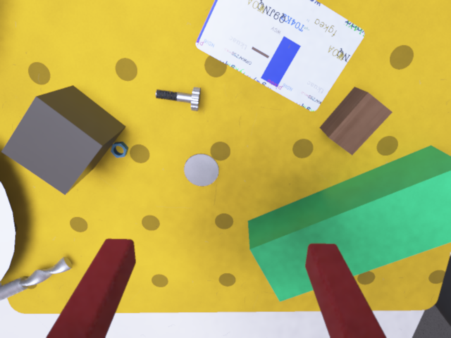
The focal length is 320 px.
(1) What do the fingertips have to move, sideways, up/down and forward/back, to reach the nut seen at [116, 152]?
A) right by 7 centimetres / up by 1 centimetre / forward by 10 centimetres B) left by 7 centimetres / up by 1 centimetre / forward by 10 centimetres
Solution: B)
(2) Approach-axis distance from fingertips to the block seen at [63, 137], please.
A) 6 centimetres B) 1 centimetre C) 13 centimetres D) 3 centimetres
Solution: A)
(3) How far to the side of the end effector does the block seen at [359, 221] lie?
A) right by 8 centimetres B) left by 8 centimetres
Solution: A)
(4) I need to know which of the drill bit seen at [33, 279] and the bolt seen at [182, 97] is closer to the gripper fingertips.
A) the bolt B) the drill bit
Solution: A)
(5) Tell me if the tool tip is pointed at the card seen at [282, 44] with no more than 4.4 centimetres of miss.
A) Yes B) No
Solution: B)
(6) Can you tell me how I should move the hand, sideways, vertically and forward or back, to get to the block seen at [355, 120]?
A) left by 8 centimetres / up by 4 centimetres / forward by 8 centimetres B) right by 8 centimetres / down by 4 centimetres / forward by 8 centimetres C) left by 8 centimetres / down by 4 centimetres / forward by 8 centimetres D) right by 8 centimetres / up by 4 centimetres / forward by 8 centimetres
Solution: D)
(7) Tell me how to nudge the arm so it's aiming right at the block seen at [63, 137].
A) right by 9 centimetres / up by 3 centimetres B) left by 9 centimetres / up by 3 centimetres C) left by 9 centimetres / down by 3 centimetres D) right by 9 centimetres / down by 3 centimetres
Solution: B)
(8) In order to align with the coin seen at [201, 170], should the arm translate left or right?
A) right B) left
Solution: B)
